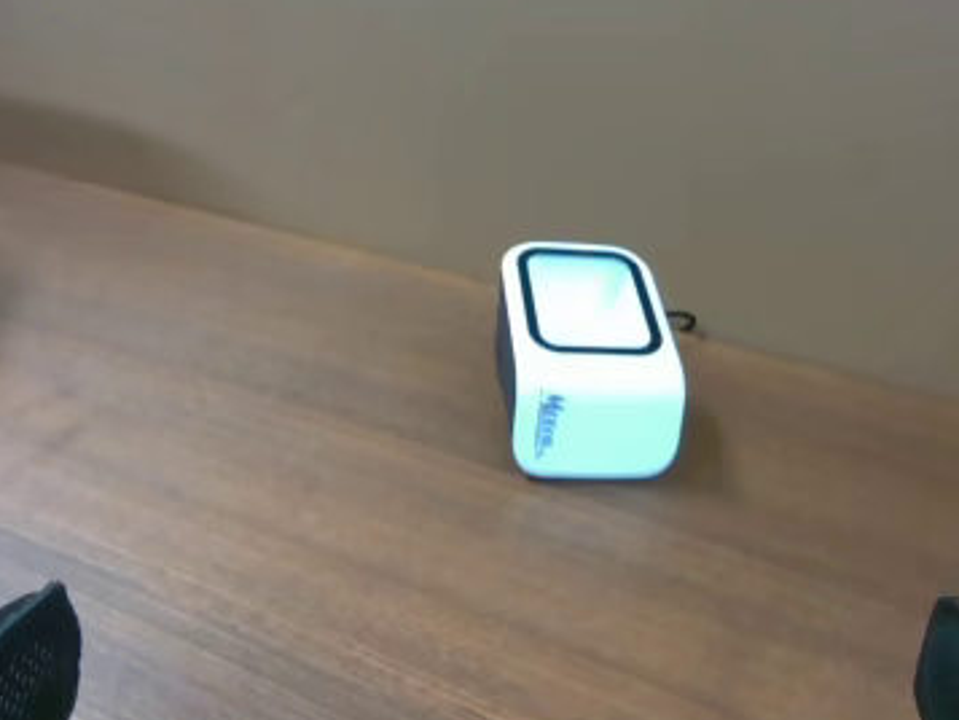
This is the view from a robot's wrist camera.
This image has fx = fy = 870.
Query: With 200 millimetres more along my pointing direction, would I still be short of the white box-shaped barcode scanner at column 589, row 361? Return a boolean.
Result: True
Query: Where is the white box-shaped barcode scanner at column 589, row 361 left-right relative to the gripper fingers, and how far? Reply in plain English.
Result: The left-right offset of the white box-shaped barcode scanner at column 589, row 361 with respect to the end effector is 1.7 inches to the right.
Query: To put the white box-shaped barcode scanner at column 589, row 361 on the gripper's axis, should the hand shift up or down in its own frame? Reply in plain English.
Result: In the end effector's frame, the vertical direction toward the white box-shaped barcode scanner at column 589, row 361 is down.
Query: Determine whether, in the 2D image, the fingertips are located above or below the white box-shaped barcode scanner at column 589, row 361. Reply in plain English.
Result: The fingertips appear below the white box-shaped barcode scanner at column 589, row 361 in the 2D image.
